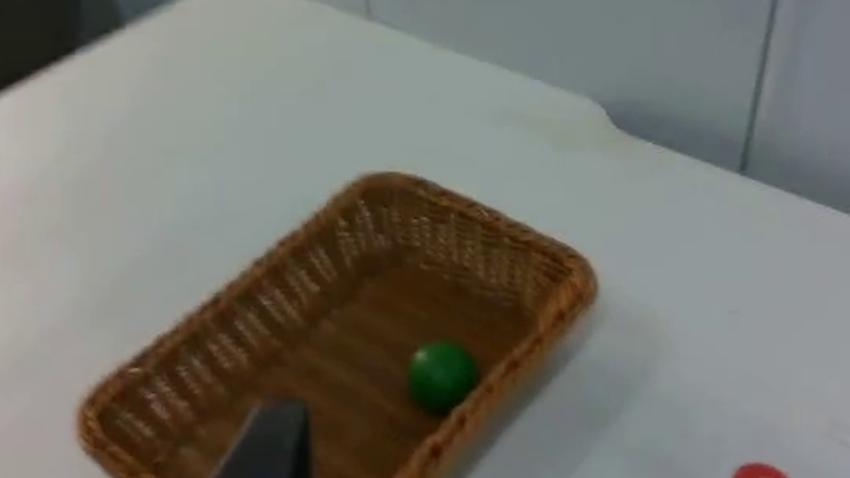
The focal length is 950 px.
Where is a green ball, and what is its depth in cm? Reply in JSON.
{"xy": [443, 375], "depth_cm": 56.8}
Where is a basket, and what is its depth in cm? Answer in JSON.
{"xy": [402, 265], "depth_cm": 69.9}
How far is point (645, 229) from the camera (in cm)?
72.3
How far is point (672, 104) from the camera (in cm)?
81.6
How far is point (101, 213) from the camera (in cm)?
79.6
